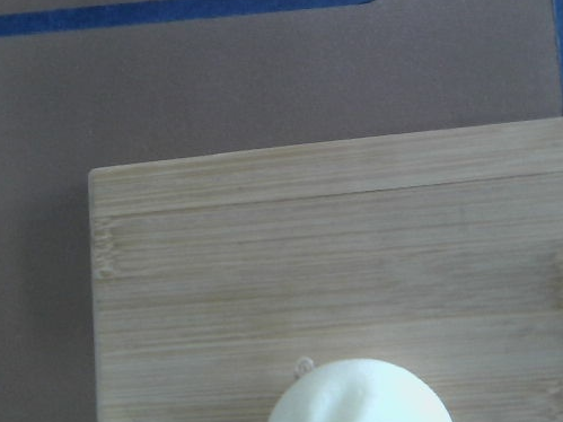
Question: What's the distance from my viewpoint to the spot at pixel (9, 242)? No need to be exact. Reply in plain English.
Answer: 8 in from the camera.

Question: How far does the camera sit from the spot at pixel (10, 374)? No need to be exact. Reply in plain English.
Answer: That's 8 in.

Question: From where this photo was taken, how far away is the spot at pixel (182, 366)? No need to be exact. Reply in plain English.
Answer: It's roughly 7 in from the lens.

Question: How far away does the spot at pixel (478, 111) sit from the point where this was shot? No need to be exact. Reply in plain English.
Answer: That's 8 in.

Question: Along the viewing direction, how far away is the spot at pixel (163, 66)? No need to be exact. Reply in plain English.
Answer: I'd estimate 8 in.

